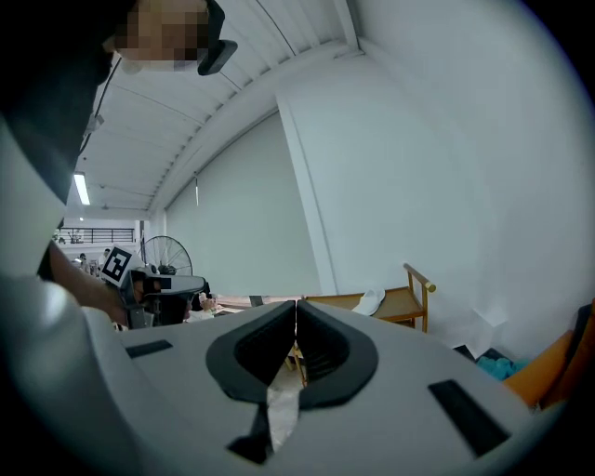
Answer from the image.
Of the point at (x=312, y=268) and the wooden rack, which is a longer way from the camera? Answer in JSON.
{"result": "point at (x=312, y=268)"}
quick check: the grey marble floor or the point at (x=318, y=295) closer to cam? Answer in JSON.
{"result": null}
